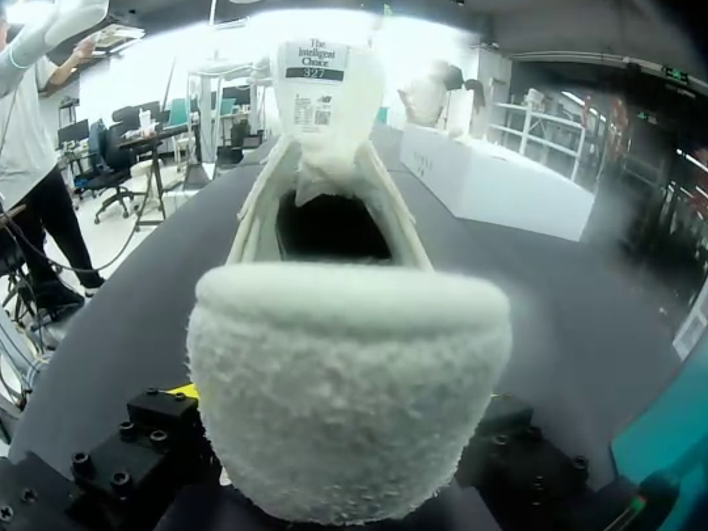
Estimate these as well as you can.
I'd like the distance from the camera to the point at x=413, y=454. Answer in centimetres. 4.9
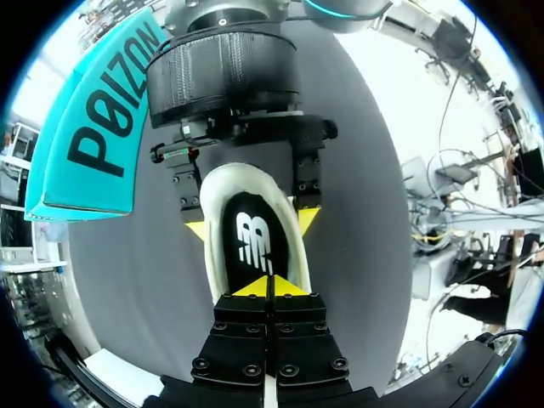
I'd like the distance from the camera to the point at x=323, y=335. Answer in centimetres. 6.2
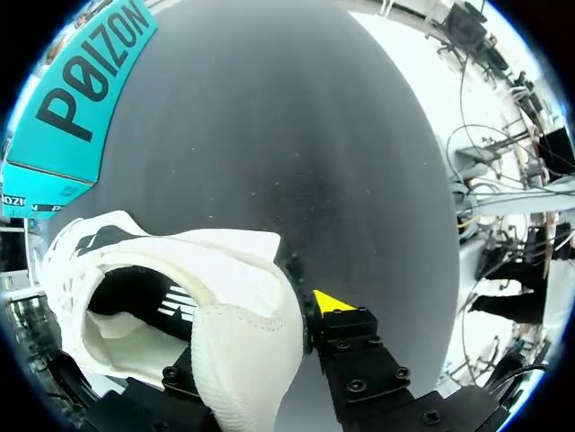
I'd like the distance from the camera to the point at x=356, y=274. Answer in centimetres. 13.8
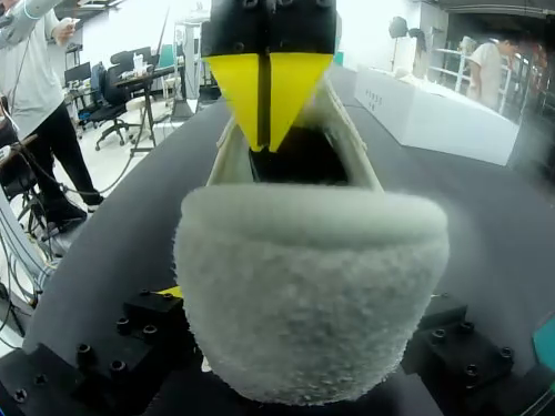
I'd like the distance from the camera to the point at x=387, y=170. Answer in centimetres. 26.4
